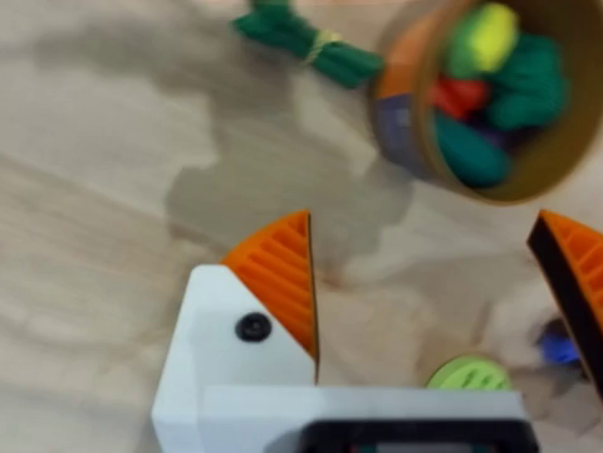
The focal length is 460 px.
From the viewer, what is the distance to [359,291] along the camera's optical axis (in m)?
0.360

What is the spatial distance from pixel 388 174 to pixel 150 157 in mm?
172

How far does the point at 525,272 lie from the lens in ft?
1.322

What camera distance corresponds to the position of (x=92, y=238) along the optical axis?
0.298 m

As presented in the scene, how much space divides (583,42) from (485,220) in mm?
145

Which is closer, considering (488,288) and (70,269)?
(70,269)

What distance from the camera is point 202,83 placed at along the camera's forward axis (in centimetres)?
29.7

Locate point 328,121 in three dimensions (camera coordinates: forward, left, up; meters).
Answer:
(0.326, -0.019, 0.075)

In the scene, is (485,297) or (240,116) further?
(485,297)

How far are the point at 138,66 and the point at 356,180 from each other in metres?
0.165

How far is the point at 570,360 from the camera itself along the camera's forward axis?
0.436 metres

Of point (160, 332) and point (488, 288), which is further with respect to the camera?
point (488, 288)

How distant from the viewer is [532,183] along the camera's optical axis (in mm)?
313

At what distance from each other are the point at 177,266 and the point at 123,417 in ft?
0.381

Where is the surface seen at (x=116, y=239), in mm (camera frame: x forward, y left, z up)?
(302, 121, -9)

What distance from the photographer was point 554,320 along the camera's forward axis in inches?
16.68

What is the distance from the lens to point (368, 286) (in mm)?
362
